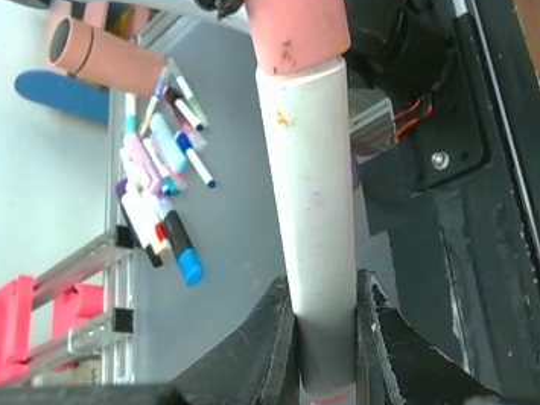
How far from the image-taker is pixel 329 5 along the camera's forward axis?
3.04 inches

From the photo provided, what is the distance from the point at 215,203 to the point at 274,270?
13.5cm

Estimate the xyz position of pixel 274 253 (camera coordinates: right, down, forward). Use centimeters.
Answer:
(0.5, 4.9, 57.5)

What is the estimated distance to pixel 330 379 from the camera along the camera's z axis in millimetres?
125

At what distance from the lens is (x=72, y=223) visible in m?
2.421

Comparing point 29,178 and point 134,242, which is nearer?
point 134,242

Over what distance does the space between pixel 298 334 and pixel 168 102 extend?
697 mm

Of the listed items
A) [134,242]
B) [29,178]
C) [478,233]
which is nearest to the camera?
[478,233]

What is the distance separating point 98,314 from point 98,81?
304 mm

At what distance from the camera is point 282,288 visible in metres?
0.127

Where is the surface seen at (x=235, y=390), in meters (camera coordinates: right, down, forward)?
(-0.004, 0.024, 0.077)

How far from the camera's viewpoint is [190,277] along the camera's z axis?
2.128 feet

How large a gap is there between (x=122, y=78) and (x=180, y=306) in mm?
311

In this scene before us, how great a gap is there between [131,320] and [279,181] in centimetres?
68.5

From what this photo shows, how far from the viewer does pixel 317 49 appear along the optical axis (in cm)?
8.0

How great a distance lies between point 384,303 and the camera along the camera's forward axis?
11.7 centimetres

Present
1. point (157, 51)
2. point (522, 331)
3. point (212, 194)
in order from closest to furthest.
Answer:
point (522, 331) → point (212, 194) → point (157, 51)

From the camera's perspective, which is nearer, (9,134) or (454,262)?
(454,262)

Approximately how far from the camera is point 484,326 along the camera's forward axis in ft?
1.281

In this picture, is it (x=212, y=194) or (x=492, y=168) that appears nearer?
(x=492, y=168)

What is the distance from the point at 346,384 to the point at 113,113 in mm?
860

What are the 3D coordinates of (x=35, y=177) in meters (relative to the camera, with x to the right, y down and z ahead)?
(-0.891, -0.096, 2.392)

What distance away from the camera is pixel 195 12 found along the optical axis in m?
0.425
